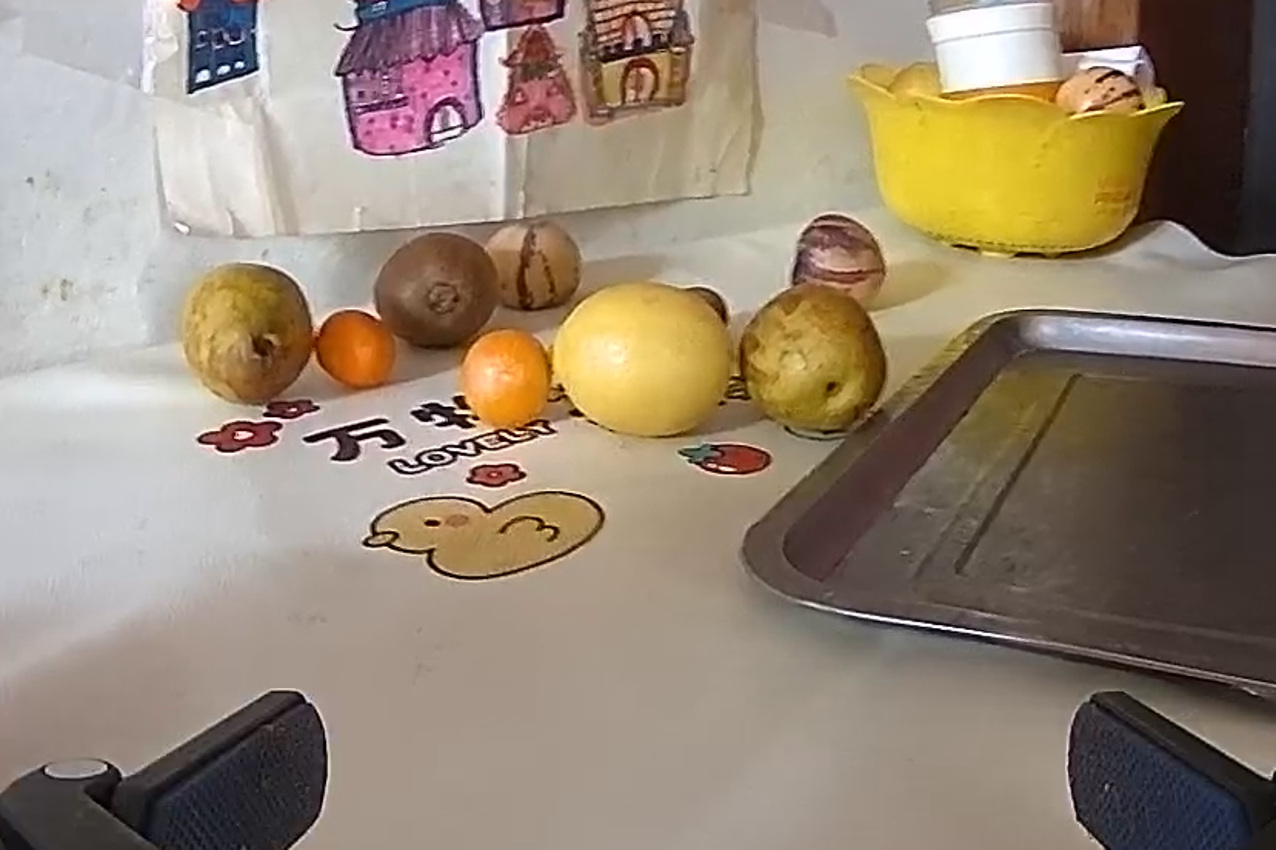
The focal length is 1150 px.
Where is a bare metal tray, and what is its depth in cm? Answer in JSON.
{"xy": [1147, 505], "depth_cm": 34.6}
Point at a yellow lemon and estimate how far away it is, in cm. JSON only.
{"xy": [642, 359], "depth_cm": 38.3}
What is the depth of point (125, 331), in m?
0.484
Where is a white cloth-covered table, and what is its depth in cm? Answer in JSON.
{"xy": [531, 752], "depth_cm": 23.8}
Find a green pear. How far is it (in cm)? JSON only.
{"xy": [247, 331], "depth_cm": 39.6}
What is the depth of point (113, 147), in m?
0.457
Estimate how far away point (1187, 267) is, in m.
0.669
